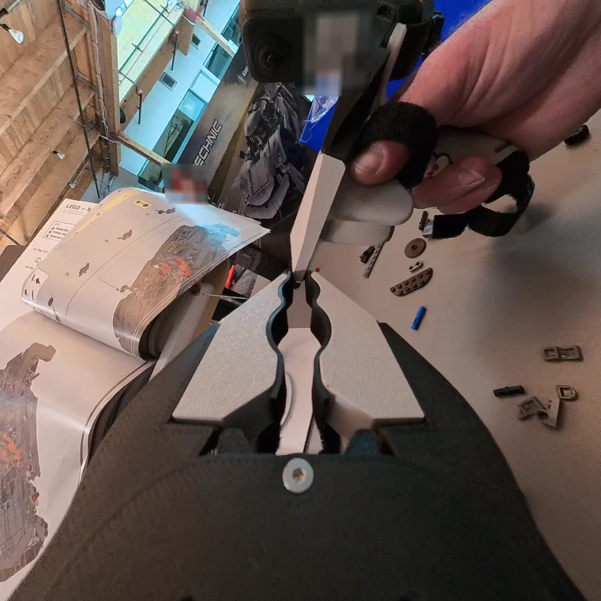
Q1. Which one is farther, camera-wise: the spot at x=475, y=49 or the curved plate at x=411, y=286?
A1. The curved plate at x=411, y=286

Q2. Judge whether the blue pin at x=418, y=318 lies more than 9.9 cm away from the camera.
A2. Yes

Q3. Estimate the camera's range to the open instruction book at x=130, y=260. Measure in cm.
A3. About 27.4 cm

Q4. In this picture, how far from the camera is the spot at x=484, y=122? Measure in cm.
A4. About 14.1 cm

